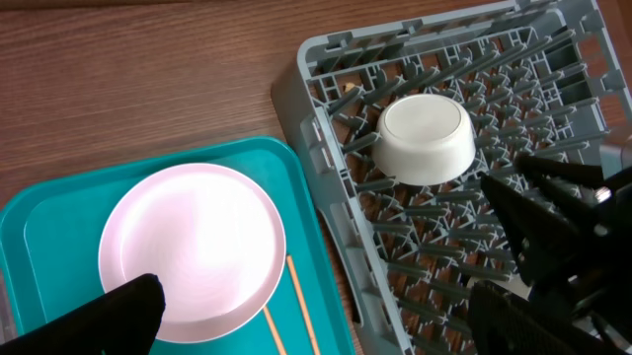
Should the teal tray @ column 57, row 212 be slid right or left to be centred horizontally, assuming the camera doesn't move?
(A) left
(B) right
(B) right
would the gripper's fingertips end up short of the plate @ column 194, row 232 after going 40 centimetres forward?
(A) Yes
(B) No
(B) No
For the plate @ column 194, row 232 to end up at the cup, does it shift right or left?
(A) right
(B) left
(A) right
